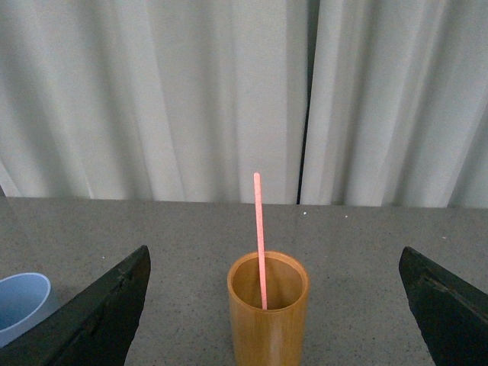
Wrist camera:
In the gripper's frame, the smooth bamboo-like cylindrical holder seen at [268, 328] sits relative to its pointing line, up or down, at 0.178 metres down.
Projected onto the approach axis, the distance from the fingertips to the smooth bamboo-like cylindrical holder seen at [268, 328] comes to 0.097 metres.
The remaining forward travel before the fingers are even with the chopstick seen at [260, 229] is 0.174 metres.
